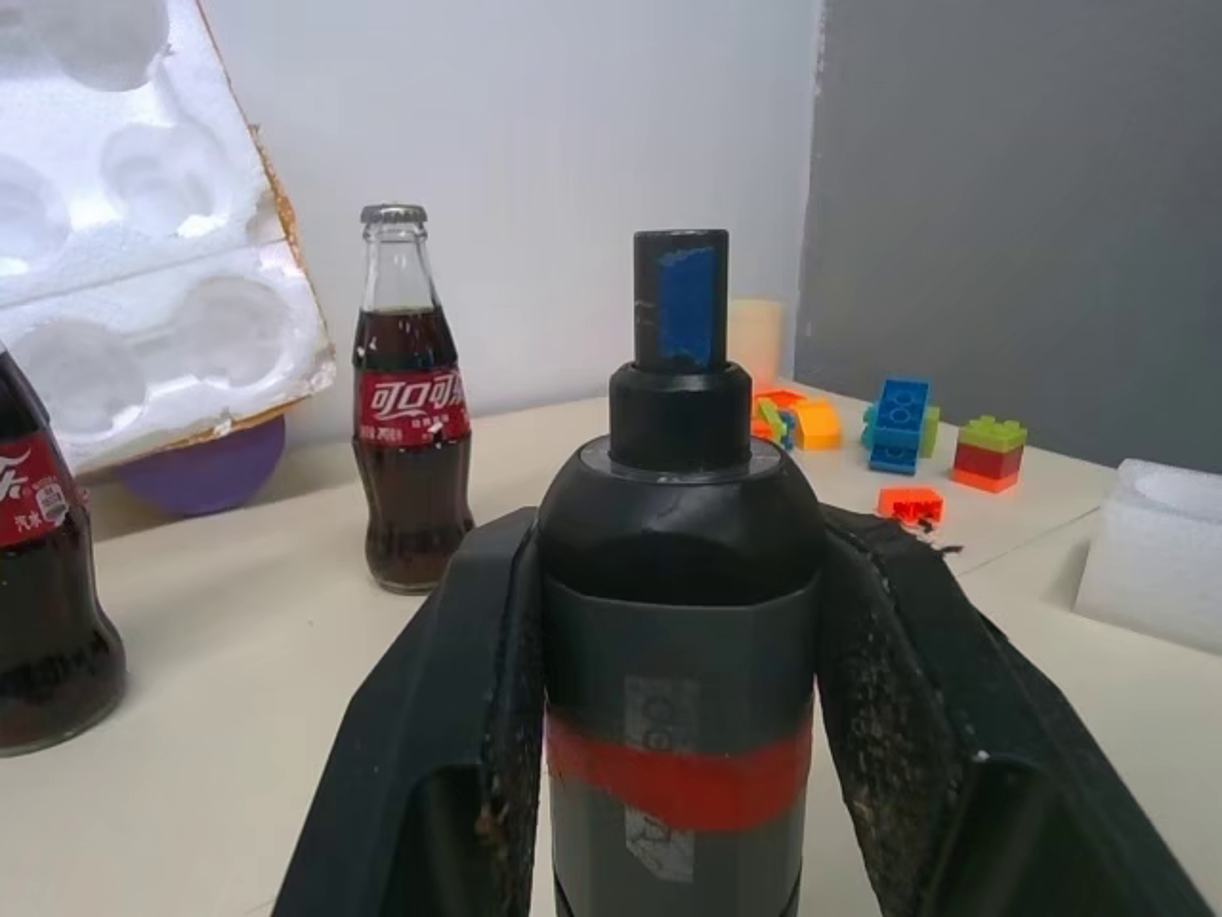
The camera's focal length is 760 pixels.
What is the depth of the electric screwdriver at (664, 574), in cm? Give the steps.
Real size ≈ 3.1 cm
Endpoints: (541, 574), (820, 574)
Size in the image = 820 - 541 = 279 px
Depth = focal length · real size / size in the image = 760 · 3.1 / 279 = 8.4 cm
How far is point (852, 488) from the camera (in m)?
0.502
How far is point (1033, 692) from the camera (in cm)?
6.3
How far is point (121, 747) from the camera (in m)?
0.273
